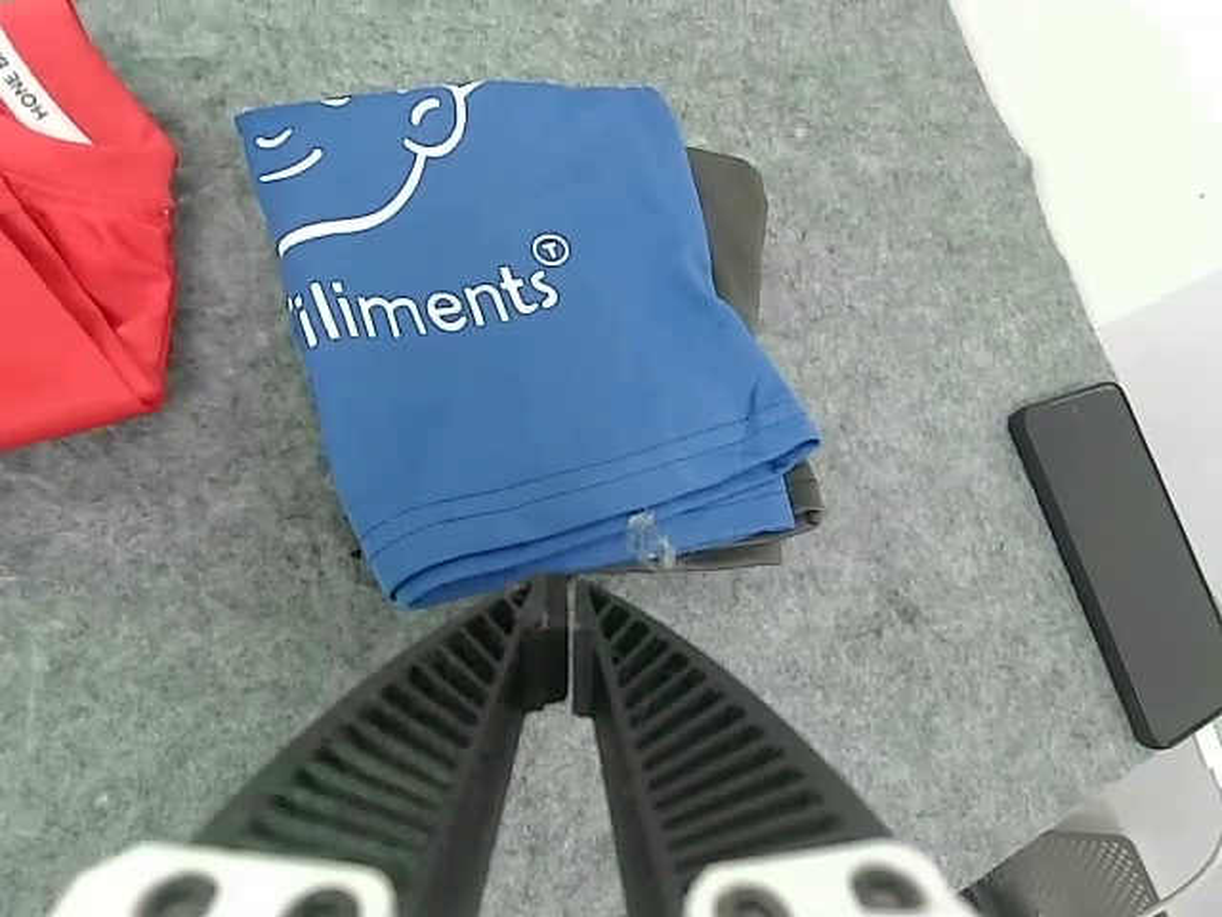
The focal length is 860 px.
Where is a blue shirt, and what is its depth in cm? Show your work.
Pixel: (518, 323)
Endpoints: (480, 82), (596, 569)
Size in pixels = sqrt((596 - 480)^2 + (569 - 82)^2) = 501 px
Real size ≈ 16.9 cm
Distance = focal length * real size / size in pixels = 860 * 16.9 / 501 = 29.0 cm
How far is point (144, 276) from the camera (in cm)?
24.0
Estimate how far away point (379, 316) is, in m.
0.257
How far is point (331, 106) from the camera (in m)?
0.276
